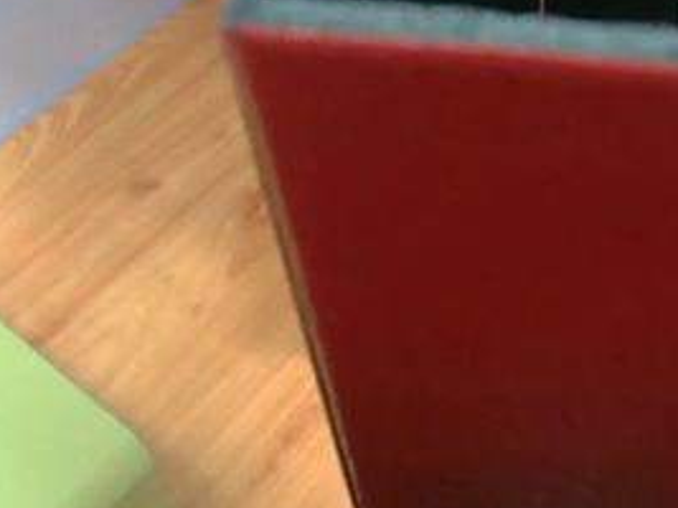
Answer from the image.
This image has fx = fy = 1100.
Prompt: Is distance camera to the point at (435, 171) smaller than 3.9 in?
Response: Yes.

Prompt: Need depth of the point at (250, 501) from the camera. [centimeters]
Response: 56.8 cm.

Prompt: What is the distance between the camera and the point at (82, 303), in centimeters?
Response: 64.2 cm.

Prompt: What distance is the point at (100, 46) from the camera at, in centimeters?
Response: 74.9 cm.

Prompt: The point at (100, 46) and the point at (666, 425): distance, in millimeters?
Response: 727 mm.

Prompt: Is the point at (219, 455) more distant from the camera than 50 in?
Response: No.

